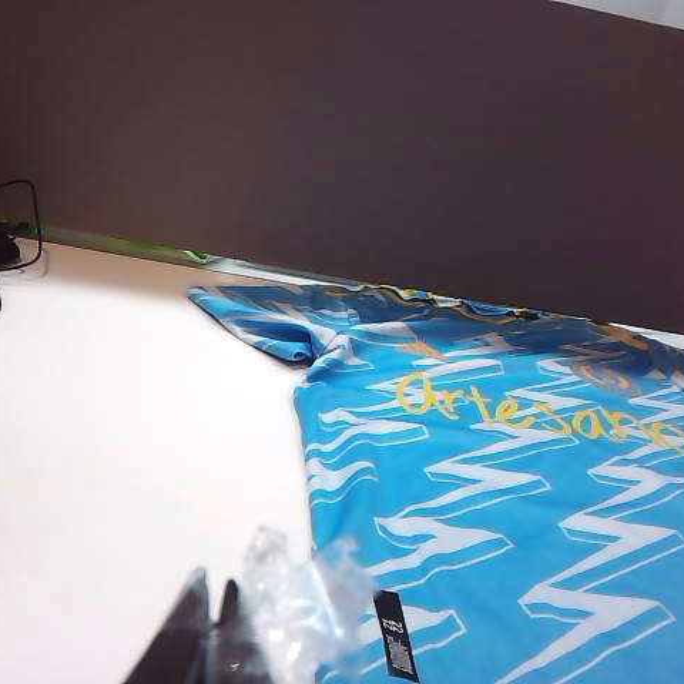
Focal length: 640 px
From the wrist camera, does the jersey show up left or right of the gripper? Right, judging by the image.
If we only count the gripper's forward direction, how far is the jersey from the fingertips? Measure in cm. The jersey is 31.3 centimetres ahead.
